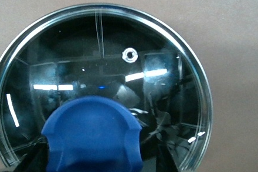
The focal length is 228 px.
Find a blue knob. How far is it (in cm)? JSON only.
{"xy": [94, 143], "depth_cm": 13.2}
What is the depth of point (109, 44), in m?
0.174
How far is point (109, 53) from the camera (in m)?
0.174
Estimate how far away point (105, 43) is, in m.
0.174
